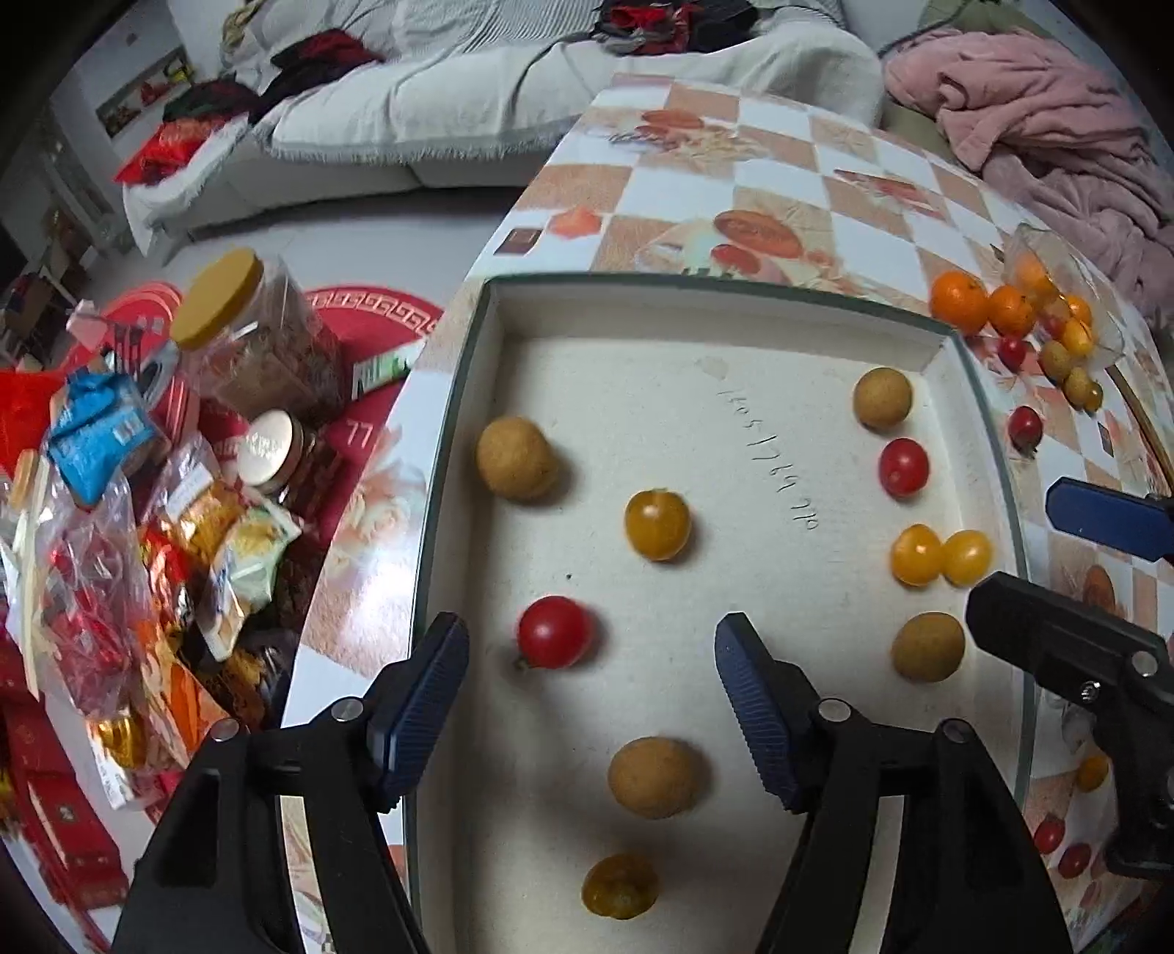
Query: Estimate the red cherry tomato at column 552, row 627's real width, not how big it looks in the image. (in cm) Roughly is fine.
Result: 2cm
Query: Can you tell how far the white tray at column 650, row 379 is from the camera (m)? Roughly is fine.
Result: 0.17m
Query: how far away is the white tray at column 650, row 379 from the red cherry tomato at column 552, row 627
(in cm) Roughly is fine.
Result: 10cm
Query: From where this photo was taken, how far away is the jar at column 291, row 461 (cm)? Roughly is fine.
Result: 33cm
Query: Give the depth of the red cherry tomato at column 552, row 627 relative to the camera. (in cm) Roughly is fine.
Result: 12cm
